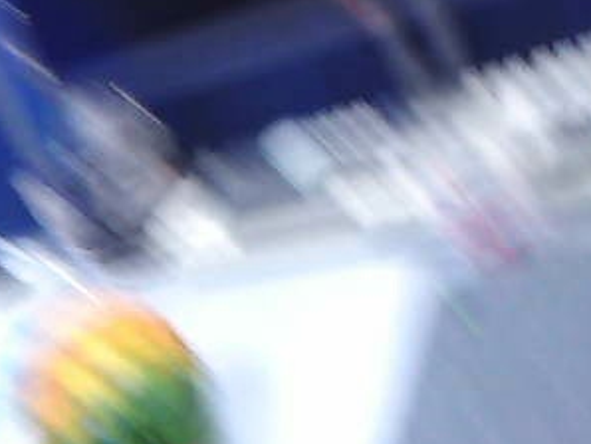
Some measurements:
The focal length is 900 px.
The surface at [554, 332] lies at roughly 17.9 inches from the camera.
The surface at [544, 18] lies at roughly 29.0 inches from the camera.
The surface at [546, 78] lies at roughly 26.9 inches from the camera.
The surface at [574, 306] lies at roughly 18.2 inches from the camera.
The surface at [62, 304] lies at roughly 33.7 inches from the camera.
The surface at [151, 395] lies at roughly 19.0 inches from the camera.
